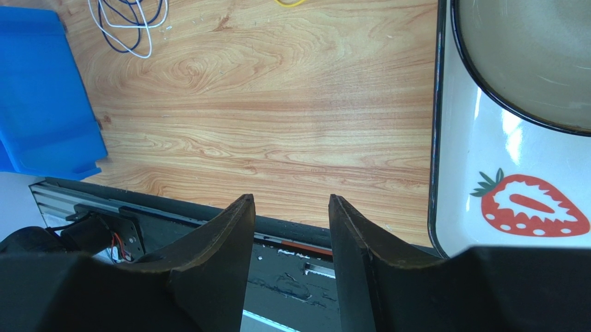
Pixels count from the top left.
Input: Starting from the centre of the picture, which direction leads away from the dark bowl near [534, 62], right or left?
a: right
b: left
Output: b
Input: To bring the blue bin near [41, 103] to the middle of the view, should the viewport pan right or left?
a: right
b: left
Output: b
